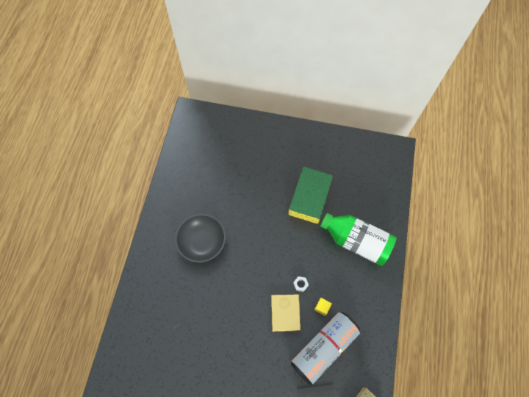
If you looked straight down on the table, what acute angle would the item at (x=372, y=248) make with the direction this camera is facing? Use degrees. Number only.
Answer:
63
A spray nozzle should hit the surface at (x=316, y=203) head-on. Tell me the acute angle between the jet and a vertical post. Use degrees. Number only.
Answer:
0
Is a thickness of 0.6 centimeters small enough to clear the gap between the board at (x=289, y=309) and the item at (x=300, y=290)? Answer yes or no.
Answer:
yes
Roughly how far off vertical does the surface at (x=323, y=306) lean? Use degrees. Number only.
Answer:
90
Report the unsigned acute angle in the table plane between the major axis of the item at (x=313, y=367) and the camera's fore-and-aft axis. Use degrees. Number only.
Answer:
46
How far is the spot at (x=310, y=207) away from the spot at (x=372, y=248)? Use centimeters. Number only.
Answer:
14.6
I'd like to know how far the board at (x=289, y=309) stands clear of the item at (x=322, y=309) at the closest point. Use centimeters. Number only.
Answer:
2.9
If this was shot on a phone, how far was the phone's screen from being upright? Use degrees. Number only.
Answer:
69
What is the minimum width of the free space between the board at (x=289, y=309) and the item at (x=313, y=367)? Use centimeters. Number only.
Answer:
2.8
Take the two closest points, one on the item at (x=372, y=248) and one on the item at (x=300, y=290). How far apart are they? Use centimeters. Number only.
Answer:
9.1
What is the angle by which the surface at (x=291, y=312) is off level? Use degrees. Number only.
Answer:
1
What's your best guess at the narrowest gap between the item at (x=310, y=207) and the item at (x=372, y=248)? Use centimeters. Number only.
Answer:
0.8
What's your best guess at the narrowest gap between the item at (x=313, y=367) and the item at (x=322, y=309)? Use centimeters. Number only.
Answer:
1.3
